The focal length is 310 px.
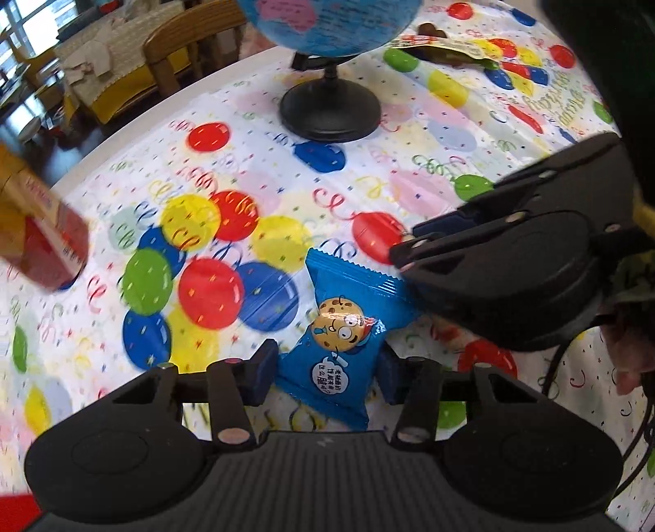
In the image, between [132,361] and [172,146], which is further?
[172,146]

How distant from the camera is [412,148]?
9.56 inches

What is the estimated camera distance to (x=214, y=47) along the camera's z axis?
1.631 ft

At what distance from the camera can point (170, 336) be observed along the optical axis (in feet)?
0.588

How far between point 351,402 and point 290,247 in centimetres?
11.0

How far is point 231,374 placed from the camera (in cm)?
9.4

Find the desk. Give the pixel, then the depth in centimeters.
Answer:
(409, 172), 23.2 centimeters

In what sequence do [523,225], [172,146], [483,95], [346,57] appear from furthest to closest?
[483,95] → [172,146] → [346,57] → [523,225]

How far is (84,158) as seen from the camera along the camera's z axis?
25.2 centimetres

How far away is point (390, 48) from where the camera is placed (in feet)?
0.918

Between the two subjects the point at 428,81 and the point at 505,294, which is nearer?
the point at 505,294

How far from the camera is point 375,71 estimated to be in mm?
284

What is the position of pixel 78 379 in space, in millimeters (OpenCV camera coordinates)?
(-182, 79, 163)

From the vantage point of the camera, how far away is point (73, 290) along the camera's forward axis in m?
0.191

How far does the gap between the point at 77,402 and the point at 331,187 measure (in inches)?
10.06

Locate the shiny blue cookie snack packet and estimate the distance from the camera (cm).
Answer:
(342, 340), 13.6 cm

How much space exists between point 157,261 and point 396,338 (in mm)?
173

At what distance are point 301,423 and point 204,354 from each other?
72 mm

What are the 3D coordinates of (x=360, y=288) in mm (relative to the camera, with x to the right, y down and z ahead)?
(17, 7, 144)
